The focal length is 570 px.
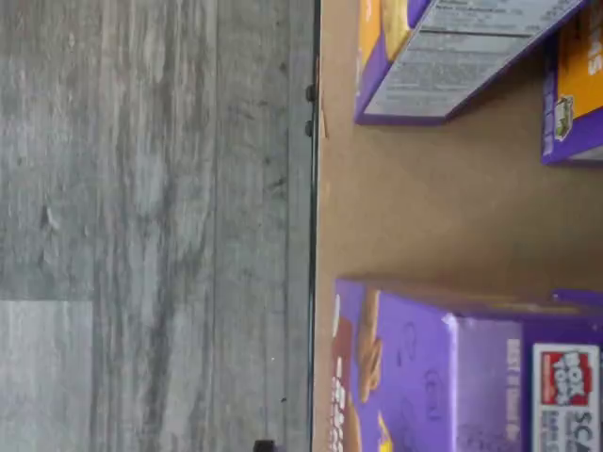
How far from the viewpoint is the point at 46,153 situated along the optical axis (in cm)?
37.0

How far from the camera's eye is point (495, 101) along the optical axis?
314 mm

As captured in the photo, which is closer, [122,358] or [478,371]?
[478,371]

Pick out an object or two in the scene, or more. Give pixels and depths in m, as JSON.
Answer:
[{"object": "tan shelf board", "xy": [443, 217], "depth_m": 0.312}]

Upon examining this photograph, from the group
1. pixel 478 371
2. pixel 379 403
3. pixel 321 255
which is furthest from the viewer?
pixel 321 255

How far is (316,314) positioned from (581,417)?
0.211 meters

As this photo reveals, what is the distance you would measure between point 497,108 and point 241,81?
0.166 metres

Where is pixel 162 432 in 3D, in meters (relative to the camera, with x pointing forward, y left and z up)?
(0.368, 0.095, -0.126)

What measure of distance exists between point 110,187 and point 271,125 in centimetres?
11.3

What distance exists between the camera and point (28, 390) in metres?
0.364

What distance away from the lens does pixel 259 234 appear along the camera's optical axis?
0.377 metres

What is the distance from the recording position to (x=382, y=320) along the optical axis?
0.562 ft

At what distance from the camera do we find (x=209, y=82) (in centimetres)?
37.8

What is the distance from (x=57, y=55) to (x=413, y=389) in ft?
1.117

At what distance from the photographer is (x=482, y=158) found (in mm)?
313

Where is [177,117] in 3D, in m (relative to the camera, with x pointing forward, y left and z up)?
(0.376, 0.087, 0.079)

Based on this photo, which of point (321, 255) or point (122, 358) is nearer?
point (321, 255)

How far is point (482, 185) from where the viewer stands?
1.027 feet
